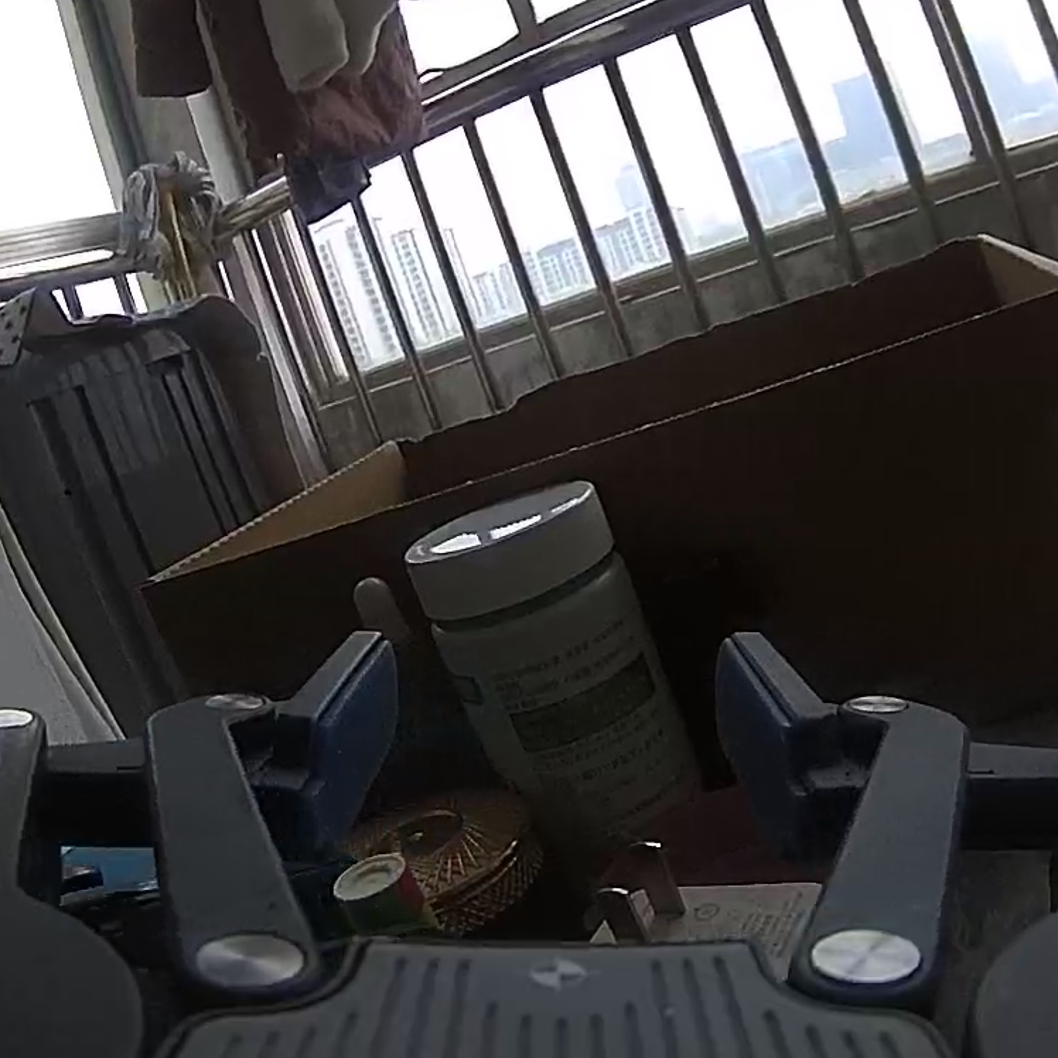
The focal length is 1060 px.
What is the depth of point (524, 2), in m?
2.068
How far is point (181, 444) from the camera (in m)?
1.381
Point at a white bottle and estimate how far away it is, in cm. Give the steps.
Position in the image: (555, 649)
Opposite edges: (465, 708), (651, 634)
Size in the image = sqrt((651 - 465)^2 + (708 - 634)^2) = 200 px
Physical size ≈ 5.1 cm
Distance from the camera = focal length * physical size / size in the image = 1060 * 5.1 / 200 = 27.0 cm
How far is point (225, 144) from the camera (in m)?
2.290
